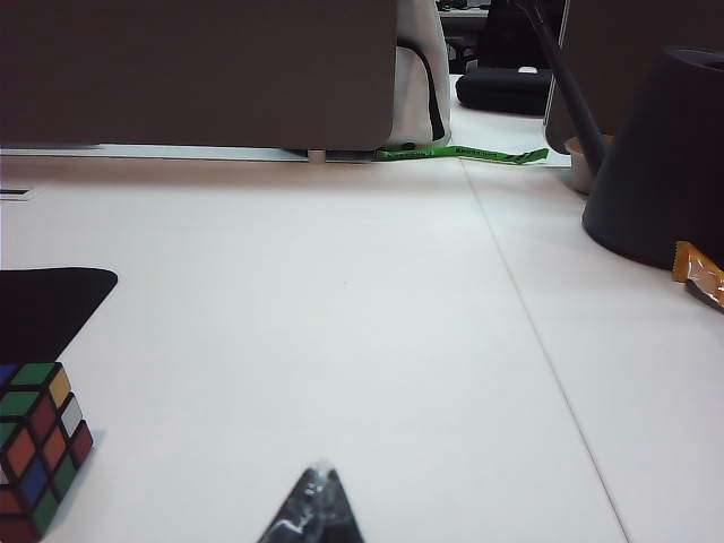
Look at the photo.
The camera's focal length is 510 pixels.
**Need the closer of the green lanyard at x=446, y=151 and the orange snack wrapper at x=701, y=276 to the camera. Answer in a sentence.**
The orange snack wrapper is nearer the lens.

